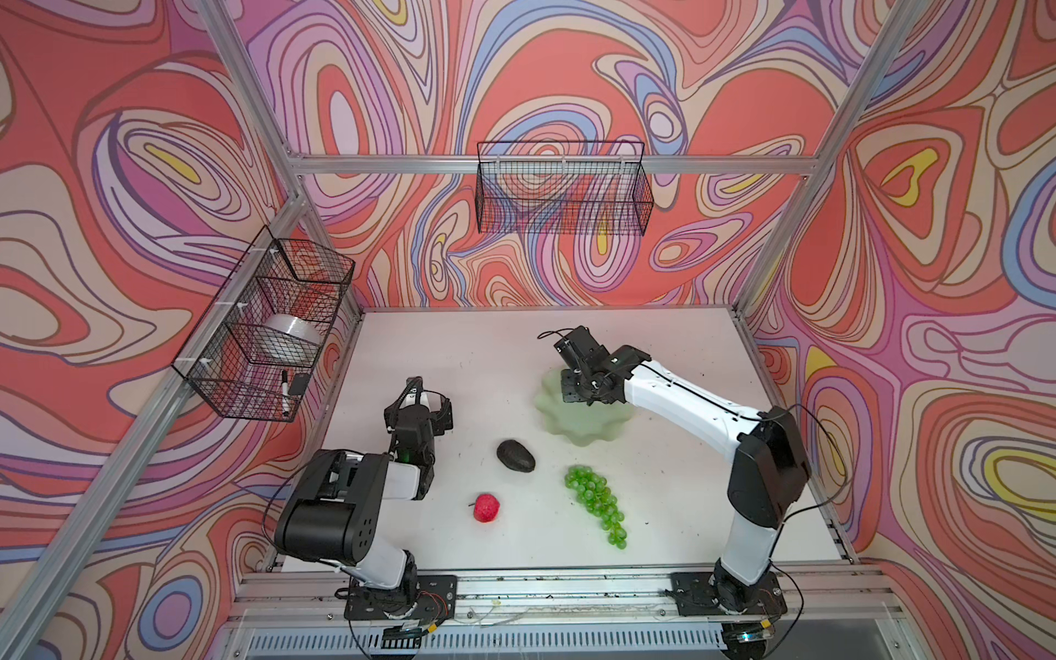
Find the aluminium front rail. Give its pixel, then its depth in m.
(269, 595), 0.759 m
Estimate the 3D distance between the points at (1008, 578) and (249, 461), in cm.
126.4
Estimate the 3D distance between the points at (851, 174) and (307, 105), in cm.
115.3
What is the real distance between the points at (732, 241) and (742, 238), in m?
0.025
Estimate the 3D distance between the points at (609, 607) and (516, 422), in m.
0.425
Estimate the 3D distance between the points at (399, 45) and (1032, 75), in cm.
97.8
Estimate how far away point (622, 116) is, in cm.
87.3
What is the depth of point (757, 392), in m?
1.079
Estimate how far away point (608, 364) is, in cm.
62.6
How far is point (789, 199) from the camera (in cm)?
101.4
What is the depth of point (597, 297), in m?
1.266
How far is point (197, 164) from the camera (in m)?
0.679
